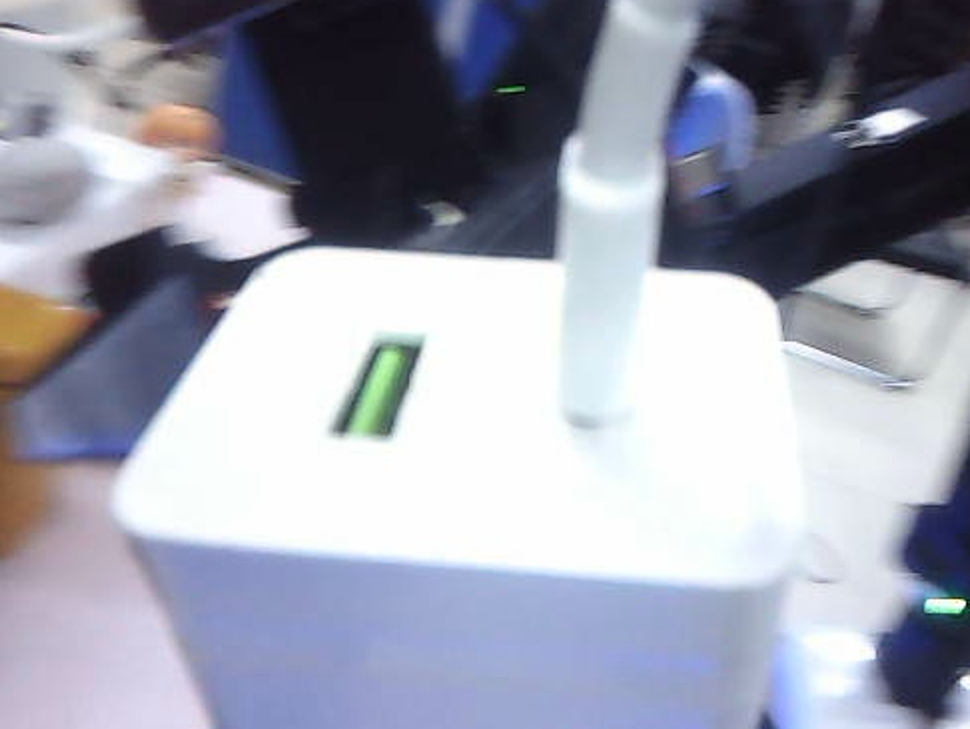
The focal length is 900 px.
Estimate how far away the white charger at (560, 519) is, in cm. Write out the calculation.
Actual span ≈ 4.3 cm
Edges: (116, 519), (801, 519)
Span in pixels = 801 − 116 = 685 px
Depth = focal length × actual span ÷ span in pixels = 900 × 4.3 ÷ 685 = 5.6 cm
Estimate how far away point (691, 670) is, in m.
0.061
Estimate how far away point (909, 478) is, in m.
2.123
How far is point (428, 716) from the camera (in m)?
0.067
